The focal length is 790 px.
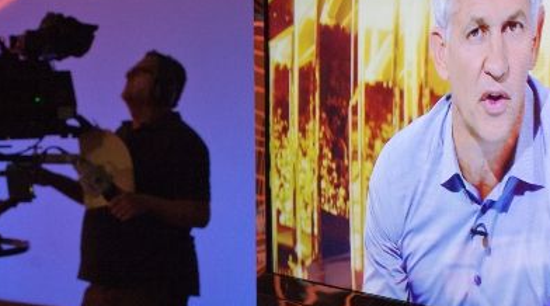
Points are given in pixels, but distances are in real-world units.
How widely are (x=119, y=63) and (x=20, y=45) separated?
2.14 meters

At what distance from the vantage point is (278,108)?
1.90m

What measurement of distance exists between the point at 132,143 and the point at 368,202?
4.68 ft

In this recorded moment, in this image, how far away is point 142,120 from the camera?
2969 mm

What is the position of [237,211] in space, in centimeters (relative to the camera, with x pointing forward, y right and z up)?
(398, -19, -29)

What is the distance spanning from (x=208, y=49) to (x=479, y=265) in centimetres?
283

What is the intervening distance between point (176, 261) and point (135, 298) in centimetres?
20

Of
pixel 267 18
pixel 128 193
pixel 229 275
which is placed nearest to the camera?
pixel 267 18

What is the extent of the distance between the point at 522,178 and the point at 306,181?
1.78ft

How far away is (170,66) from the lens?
2.96m

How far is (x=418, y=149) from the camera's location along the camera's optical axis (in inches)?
61.8

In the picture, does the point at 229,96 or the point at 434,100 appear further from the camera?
the point at 229,96

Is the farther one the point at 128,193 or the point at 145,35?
the point at 145,35

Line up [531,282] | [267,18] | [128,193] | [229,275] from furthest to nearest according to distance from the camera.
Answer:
[229,275], [128,193], [267,18], [531,282]

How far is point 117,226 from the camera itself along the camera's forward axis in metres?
2.80

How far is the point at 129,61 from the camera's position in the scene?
4344 millimetres

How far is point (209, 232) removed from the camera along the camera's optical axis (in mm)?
4041

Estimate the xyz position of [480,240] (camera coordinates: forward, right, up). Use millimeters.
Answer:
(1456, 361, -156)

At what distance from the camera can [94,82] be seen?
4.42 meters

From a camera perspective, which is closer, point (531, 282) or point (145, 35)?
point (531, 282)

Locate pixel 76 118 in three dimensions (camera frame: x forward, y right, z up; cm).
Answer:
(233, -60, 10)

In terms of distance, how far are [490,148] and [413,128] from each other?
0.17 m

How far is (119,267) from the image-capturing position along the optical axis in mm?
2749
